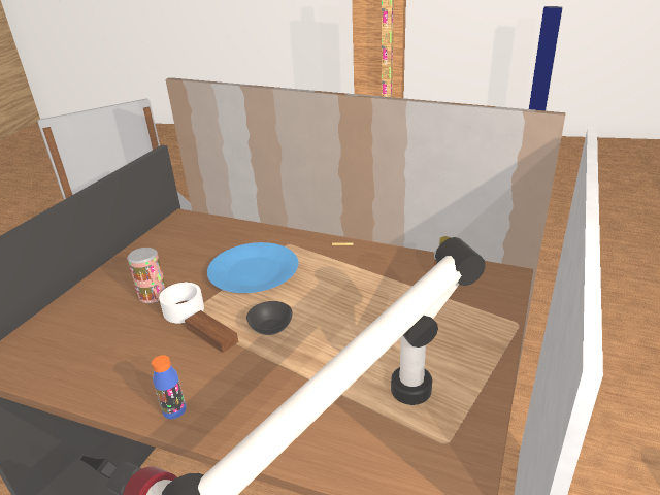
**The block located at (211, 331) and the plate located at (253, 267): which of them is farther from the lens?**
the plate

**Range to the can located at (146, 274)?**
about 4.2 ft

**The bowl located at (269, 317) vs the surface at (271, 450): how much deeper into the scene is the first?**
about 1.8 ft

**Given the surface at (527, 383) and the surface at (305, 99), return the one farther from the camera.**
the surface at (527, 383)

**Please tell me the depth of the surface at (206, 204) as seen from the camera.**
about 6.0 ft

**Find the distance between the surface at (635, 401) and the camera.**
about 6.2 ft

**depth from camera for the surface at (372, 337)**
about 2.6 ft

